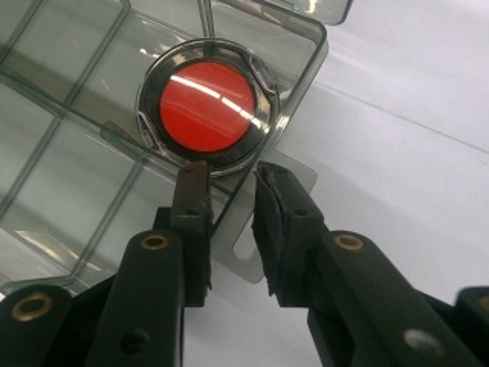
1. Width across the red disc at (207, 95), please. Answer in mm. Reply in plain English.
The red disc at (207, 95) has a width of 38mm.
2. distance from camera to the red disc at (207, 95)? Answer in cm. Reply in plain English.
The red disc at (207, 95) appears at a camera distance of 14.0cm.
